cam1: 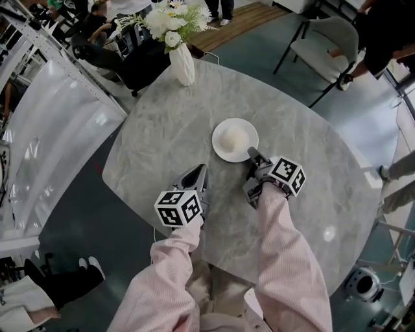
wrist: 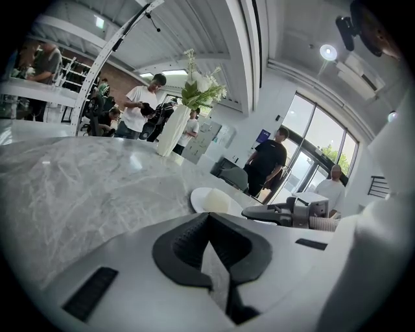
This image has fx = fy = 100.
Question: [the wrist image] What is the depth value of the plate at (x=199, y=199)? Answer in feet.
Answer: 0.8

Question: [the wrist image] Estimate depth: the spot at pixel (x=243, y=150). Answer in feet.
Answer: 9.5

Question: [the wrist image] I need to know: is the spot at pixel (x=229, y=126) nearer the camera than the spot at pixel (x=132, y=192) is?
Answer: no

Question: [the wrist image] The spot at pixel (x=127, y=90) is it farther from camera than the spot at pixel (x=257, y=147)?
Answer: yes

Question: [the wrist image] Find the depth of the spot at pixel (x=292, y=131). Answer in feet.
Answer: 8.2

